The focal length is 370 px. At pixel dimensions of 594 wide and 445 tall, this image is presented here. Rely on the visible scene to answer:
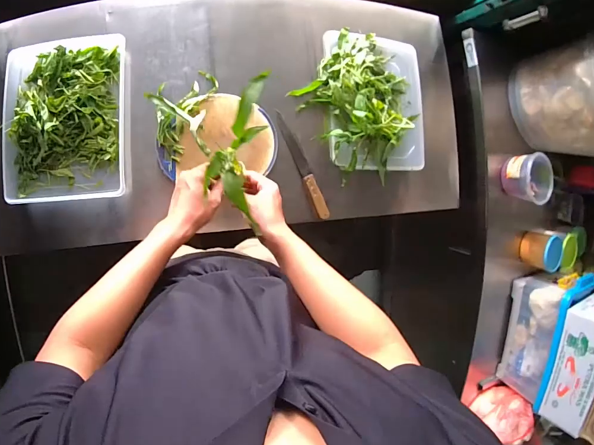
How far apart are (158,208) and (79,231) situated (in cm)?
20.2

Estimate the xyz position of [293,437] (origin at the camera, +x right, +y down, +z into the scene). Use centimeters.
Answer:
(0.2, 14.3, 21.4)

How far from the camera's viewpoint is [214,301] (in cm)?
40.3

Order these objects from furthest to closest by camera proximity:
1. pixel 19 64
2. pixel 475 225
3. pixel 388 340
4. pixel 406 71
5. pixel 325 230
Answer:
pixel 325 230, pixel 475 225, pixel 406 71, pixel 19 64, pixel 388 340

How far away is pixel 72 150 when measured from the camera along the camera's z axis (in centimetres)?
66.5

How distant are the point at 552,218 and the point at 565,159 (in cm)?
22.5

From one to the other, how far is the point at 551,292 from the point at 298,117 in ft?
3.080

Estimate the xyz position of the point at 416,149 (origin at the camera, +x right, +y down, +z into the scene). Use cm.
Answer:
(32.5, -19.6, 93.7)

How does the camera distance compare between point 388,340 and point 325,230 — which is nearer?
point 388,340

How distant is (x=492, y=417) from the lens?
3.384 ft

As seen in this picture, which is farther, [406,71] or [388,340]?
[406,71]

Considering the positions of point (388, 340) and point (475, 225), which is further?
point (475, 225)

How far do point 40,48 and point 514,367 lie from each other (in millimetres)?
1675

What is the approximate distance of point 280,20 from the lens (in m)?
0.788

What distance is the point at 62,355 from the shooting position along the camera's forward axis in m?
0.332

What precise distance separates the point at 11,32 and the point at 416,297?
5.342 feet

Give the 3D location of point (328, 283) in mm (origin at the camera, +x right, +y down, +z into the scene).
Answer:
(46, 88, 522)

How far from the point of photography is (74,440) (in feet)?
0.549

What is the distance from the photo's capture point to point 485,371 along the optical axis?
1116 millimetres

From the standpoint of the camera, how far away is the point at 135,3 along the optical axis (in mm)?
675

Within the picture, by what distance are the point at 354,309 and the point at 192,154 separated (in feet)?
1.551

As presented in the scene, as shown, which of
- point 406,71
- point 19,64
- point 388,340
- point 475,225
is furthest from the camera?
point 475,225

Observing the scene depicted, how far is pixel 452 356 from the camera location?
3.870 feet
